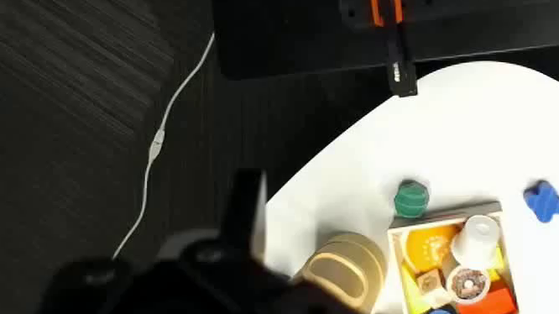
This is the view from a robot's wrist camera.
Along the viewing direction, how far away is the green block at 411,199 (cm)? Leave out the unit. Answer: 69.4
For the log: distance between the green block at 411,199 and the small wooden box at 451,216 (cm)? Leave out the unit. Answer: 4.8
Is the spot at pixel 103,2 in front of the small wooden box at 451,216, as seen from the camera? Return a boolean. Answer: False
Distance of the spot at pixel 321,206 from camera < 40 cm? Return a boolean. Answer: False
